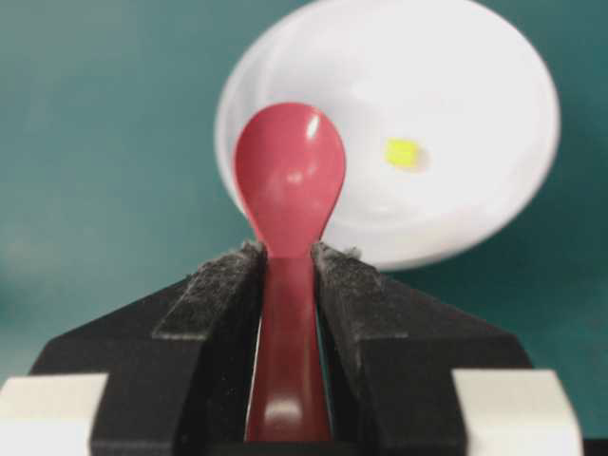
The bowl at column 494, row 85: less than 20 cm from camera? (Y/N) N.
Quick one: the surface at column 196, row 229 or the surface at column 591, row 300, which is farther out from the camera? surface at column 196, row 229
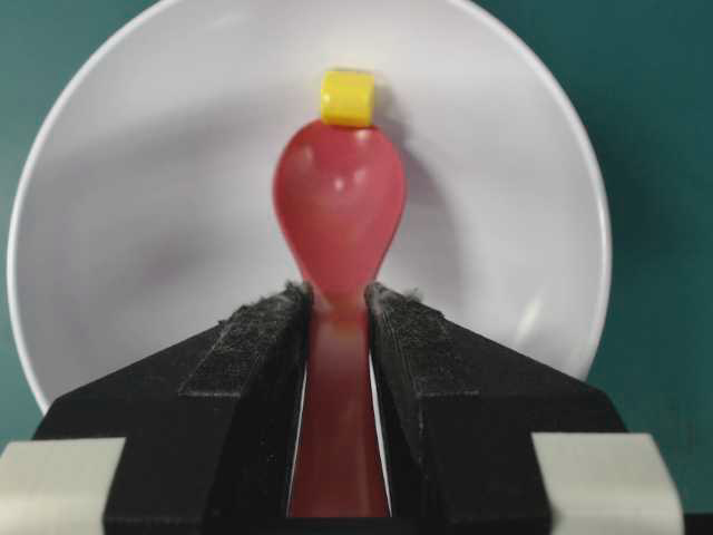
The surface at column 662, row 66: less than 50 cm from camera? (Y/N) Y.
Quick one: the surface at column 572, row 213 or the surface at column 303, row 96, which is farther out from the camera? surface at column 303, row 96
